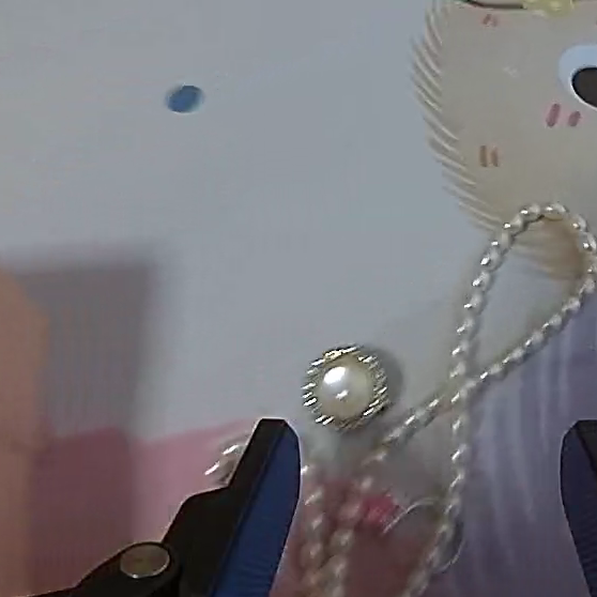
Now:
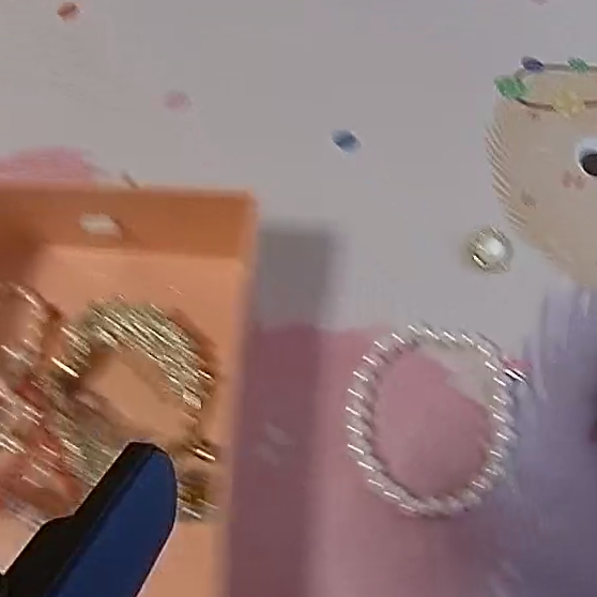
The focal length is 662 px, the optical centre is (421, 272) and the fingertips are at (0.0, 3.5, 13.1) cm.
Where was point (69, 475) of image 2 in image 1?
out of view
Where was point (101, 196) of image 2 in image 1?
out of view
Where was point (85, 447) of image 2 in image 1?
out of view
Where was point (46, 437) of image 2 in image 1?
out of view
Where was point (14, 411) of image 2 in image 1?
out of view
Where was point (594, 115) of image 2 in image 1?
[587, 12]
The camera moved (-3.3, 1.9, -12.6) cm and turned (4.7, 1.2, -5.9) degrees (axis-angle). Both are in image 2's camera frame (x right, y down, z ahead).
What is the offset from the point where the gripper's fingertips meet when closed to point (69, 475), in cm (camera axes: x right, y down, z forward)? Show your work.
Same point in image 1: out of view, so can't triangulate
Depth ≈ 20.9 cm
Right of the camera ≈ -12.9 cm
Down from the camera ≈ 7.5 cm
From the fingertips = (right, down, depth) − fingertips = (-12.9, 7.5, 20.9) − (0.0, 3.5, 13.1) = (-12.9, 4.0, 7.8) cm
Is that point where the fingertips would close? no
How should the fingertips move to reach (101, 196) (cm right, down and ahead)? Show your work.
Same point in image 1: out of view, so can't triangulate
Depth ≈ 22.7 cm
Right of the camera ≈ -12.1 cm
Down from the camera ≈ -2.9 cm
From the fingertips = (right, down, depth) − fingertips = (-12.1, -2.9, 22.7) − (0.0, 3.5, 13.1) = (-12.1, -6.4, 9.6) cm
Is that point where the fingertips would close? no
